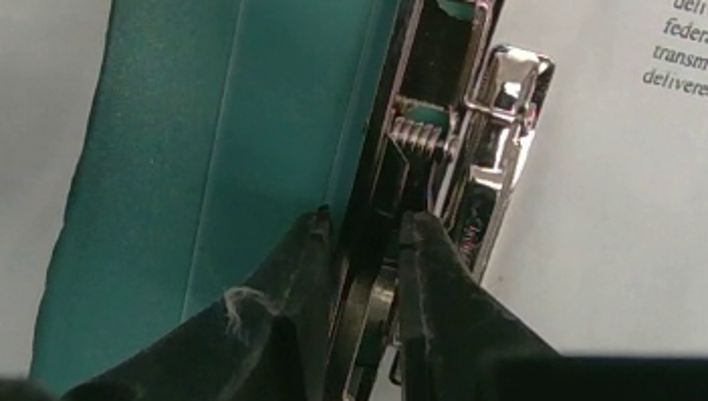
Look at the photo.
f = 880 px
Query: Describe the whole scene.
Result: A close-up view shows a teal folder or binder with a shiny metal clip mechanism that includes a coiled spring. Dark gripper fingers reach in from the bottom over the metal part. To the right is a pale sheet with some printed text near the top corner, and a plain light grey surface is visible on the left.
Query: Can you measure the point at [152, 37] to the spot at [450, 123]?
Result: Roughly 0.049 metres.
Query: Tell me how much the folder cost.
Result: Can't tell from the photo.
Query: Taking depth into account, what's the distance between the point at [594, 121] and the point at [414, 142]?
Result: Roughly 0.030 metres.
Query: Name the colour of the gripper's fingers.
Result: Dark grey or black.
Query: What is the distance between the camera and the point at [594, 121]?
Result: Roughly 0.142 metres.
